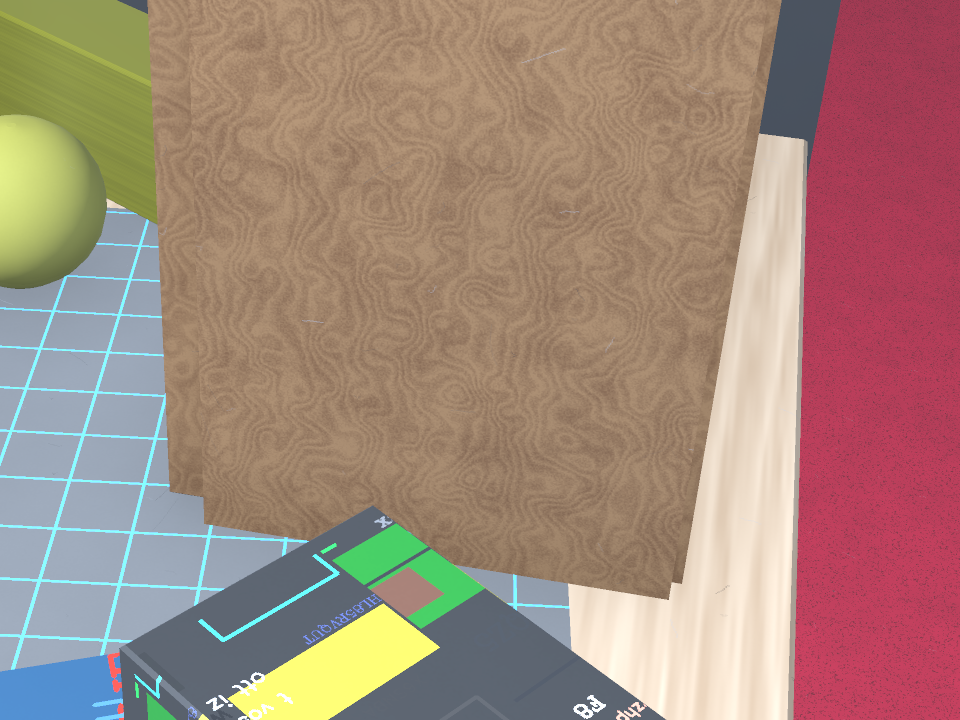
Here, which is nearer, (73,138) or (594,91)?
(594,91)

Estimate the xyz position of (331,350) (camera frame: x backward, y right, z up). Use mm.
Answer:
(-541, -44, 3)

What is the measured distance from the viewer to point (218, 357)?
1.804 ft

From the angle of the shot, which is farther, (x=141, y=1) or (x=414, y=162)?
(x=141, y=1)

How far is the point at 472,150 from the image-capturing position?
495 mm

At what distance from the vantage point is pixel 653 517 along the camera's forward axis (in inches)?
21.89

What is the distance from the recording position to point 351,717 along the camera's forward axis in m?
0.31

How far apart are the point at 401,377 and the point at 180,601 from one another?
9.9 cm

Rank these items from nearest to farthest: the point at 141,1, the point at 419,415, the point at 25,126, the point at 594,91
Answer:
the point at 594,91 < the point at 419,415 < the point at 25,126 < the point at 141,1

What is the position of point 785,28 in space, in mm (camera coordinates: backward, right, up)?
(-906, 152, 165)

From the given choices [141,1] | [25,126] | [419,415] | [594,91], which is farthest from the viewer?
[141,1]

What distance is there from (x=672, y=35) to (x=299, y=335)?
0.485 feet

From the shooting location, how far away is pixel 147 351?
665 mm

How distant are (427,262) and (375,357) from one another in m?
0.04

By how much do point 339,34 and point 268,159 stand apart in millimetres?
45

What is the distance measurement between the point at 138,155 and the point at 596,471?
0.883ft

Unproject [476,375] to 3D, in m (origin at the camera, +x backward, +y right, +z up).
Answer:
(-0.537, -0.001, -0.005)

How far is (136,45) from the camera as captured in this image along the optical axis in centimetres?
72.4

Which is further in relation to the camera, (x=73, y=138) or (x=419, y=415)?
(x=73, y=138)

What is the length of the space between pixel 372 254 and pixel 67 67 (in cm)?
26.3

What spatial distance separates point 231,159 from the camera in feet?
1.67

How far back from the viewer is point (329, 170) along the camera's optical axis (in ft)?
1.66

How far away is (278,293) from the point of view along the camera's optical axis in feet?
1.75
